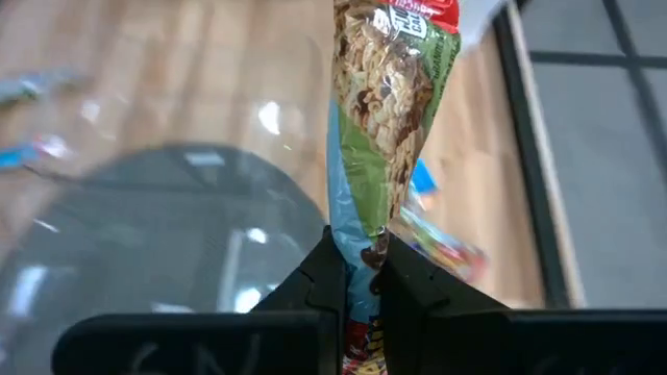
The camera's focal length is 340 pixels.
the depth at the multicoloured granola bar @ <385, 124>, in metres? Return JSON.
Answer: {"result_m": 0.077}
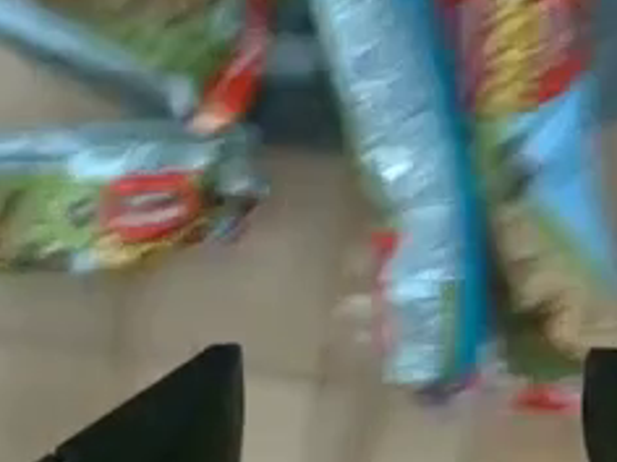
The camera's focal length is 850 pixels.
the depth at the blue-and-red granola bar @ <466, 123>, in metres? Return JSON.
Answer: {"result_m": 0.192}
